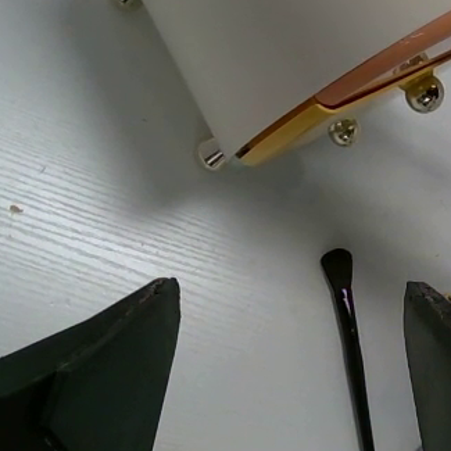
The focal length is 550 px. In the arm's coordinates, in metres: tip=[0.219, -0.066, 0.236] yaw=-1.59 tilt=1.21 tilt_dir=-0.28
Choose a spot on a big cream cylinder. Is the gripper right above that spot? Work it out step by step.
Big cream cylinder: pixel (286, 0)
Spot straight below the gripper: (95, 332)
Error right in the image ~ 0.023 m
Error up in the image ~ 0.127 m
Image right, in the arm's axes = (cos(yaw), sin(yaw)) = (cos(-1.59), sin(-1.59)) = (-0.019, -1.000)
Image up, in the arm's axes = (-sin(yaw), cos(yaw)) = (1.000, -0.019)
Move = error right * image right + error up * image up = 0.023 * (-0.019, -1.000) + 0.127 * (1.000, -0.019) = (0.127, -0.025) m
Goal = tip + move = (0.219, -0.066) + (0.127, -0.025) = (0.346, -0.091) m
Distance to move = sqrt(0.127**2 + (-0.025)**2) = 0.129 m
Lined up (within 0.02 m)? 0.129 >= 0.02, so no
